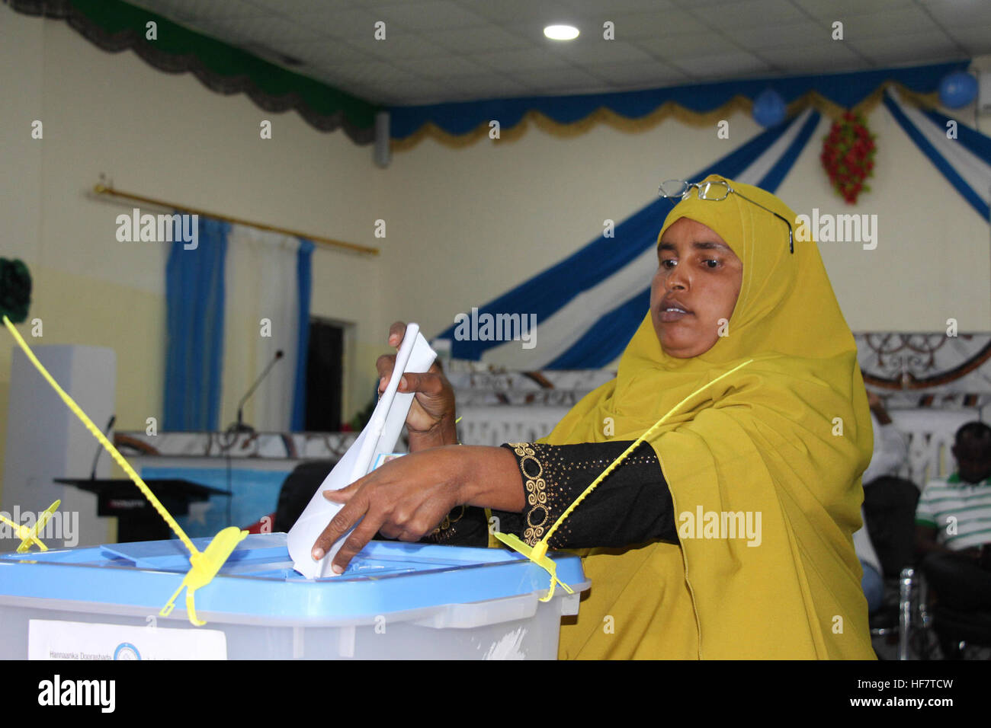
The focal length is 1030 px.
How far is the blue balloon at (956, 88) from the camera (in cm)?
609.4
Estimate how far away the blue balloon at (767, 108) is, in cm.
659.8
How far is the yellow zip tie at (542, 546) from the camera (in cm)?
79.7
